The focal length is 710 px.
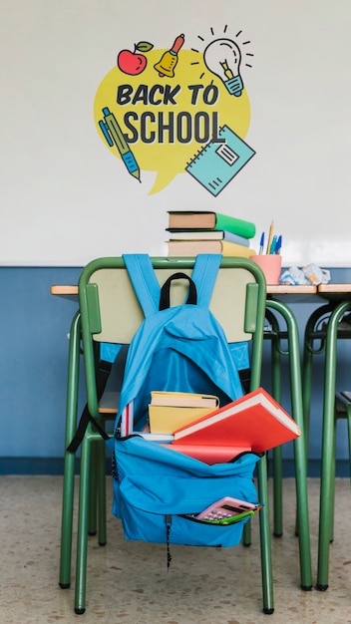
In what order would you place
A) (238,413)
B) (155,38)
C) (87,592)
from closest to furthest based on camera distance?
(238,413)
(87,592)
(155,38)

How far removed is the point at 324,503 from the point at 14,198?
181cm

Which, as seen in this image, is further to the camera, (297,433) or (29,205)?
(29,205)

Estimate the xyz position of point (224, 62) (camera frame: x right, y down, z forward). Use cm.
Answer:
(20, -101, 286)

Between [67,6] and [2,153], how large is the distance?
654mm

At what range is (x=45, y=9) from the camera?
291cm

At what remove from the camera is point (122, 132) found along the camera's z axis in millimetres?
2910

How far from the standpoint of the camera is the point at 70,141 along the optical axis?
293cm

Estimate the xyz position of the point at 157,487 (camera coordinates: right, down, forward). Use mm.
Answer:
(-39, 371, 1495)

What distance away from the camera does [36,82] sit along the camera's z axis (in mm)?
2938

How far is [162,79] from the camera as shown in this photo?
114 inches

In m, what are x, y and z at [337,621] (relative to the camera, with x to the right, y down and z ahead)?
(0.38, 0.72, 1.64)

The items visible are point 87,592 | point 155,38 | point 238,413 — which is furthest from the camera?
point 155,38

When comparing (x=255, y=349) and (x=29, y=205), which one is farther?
(x=29, y=205)

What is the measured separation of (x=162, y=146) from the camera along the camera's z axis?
2.89 metres

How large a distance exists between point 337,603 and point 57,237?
180 centimetres

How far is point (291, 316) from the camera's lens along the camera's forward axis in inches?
71.6

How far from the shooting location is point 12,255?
296 cm

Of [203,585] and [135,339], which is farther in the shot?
[203,585]

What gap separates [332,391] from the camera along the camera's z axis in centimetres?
186

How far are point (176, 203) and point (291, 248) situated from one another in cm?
50

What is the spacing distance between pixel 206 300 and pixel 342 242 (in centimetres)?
144

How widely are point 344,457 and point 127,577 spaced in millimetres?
1351
